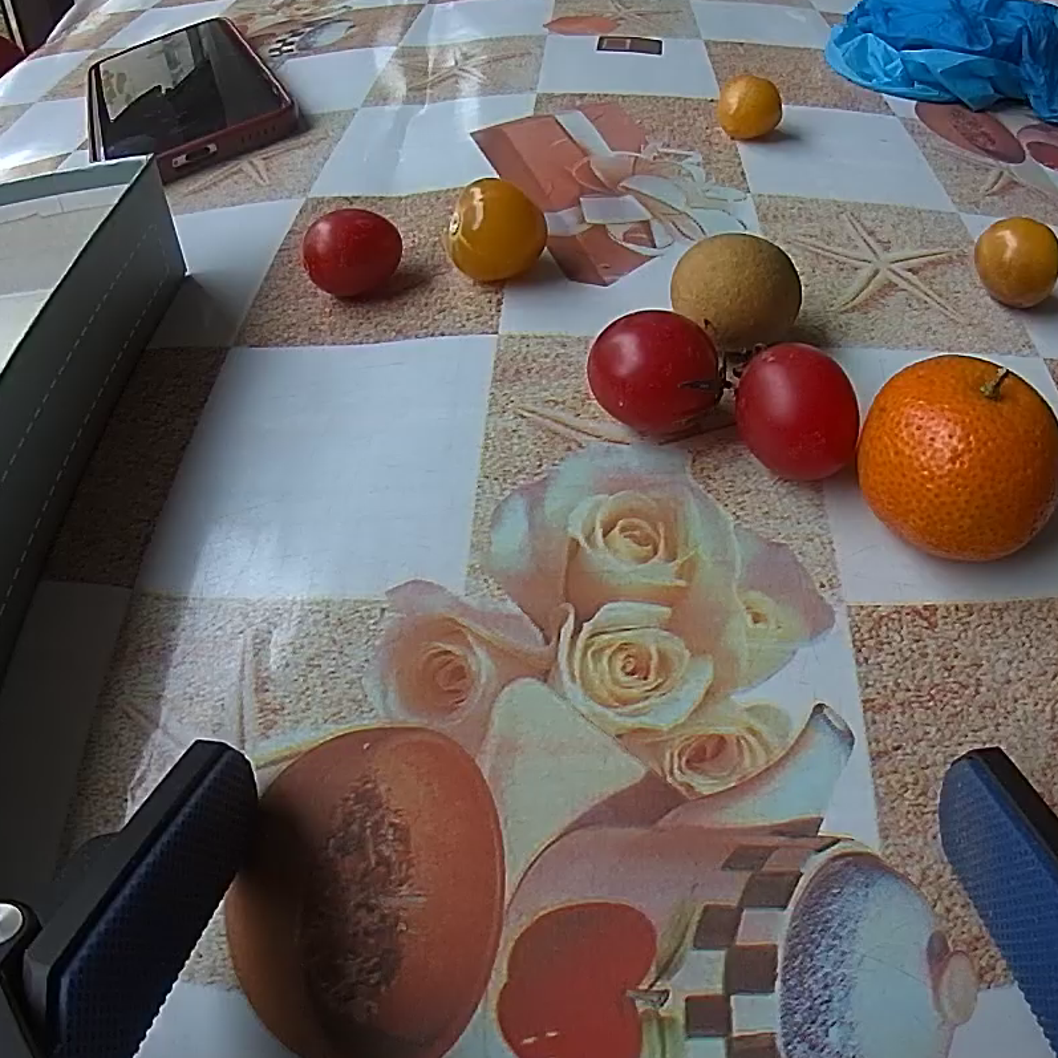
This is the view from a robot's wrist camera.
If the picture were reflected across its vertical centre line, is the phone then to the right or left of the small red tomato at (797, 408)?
right
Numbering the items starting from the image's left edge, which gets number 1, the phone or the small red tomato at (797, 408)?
the phone
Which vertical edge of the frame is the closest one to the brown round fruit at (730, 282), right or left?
right
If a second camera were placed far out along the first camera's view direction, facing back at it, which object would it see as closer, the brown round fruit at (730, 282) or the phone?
the phone
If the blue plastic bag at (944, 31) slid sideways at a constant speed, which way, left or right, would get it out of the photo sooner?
right
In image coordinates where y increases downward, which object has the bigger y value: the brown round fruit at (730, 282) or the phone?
the brown round fruit
